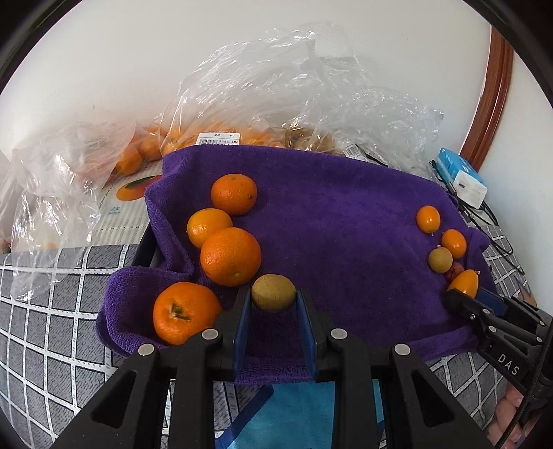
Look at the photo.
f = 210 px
How much farther into the scene does pixel x=283, y=316 lie than pixel x=232, y=407?

around 3.9 cm

How much farther into the scene does pixel x=159, y=92 lie than pixel x=364, y=247?

around 6.0 cm

How much farther into the scene does pixel x=215, y=78 lie than pixel x=149, y=196?

around 7.2 cm

I want to know how far pixel x=215, y=78 is from pixel x=159, y=92.

around 10.5 cm

